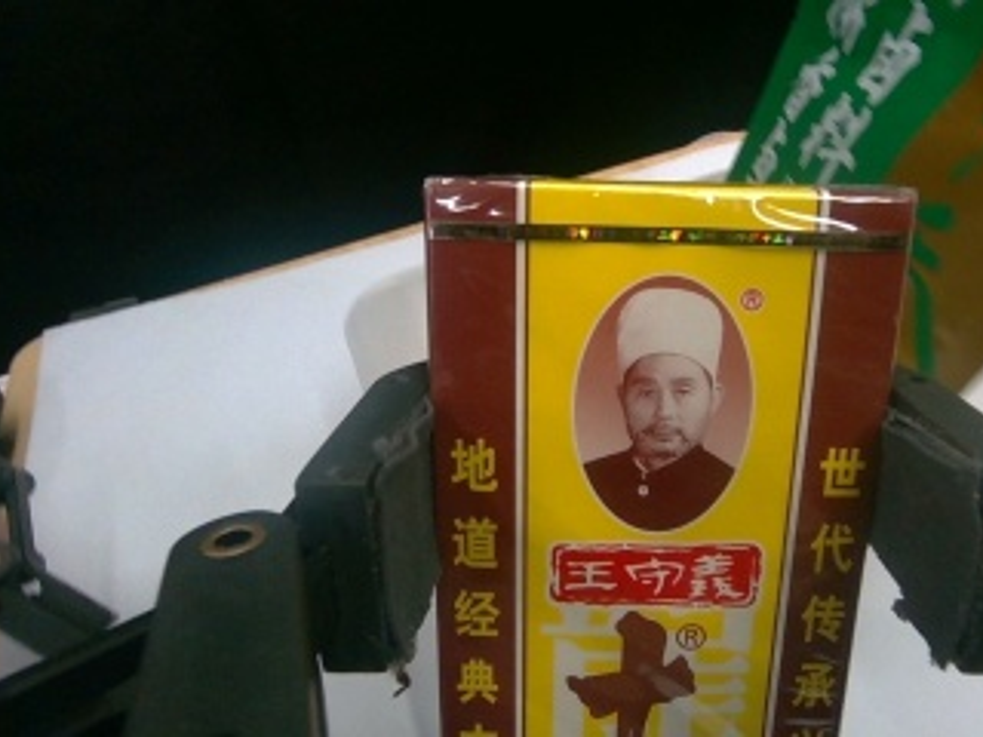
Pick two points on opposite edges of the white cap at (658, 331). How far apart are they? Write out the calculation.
True size ≈ 1.3 cm
Edge pixels: (618, 330), (719, 333)
Size in pixels = √((719 - 618)² + (333 - 330)²) = 101 px
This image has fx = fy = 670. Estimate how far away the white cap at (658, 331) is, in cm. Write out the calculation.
Depth = focal length × true size / size in pixels = 670 × 1.3 / 101 = 8.6 cm
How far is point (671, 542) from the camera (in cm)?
8.9
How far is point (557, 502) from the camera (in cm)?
8.8
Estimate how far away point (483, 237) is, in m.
0.08
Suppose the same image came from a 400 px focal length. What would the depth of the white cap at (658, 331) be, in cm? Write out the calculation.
Depth = focal length × true size / size in pixels = 400 × 1.3 / 101 = 5.1 cm
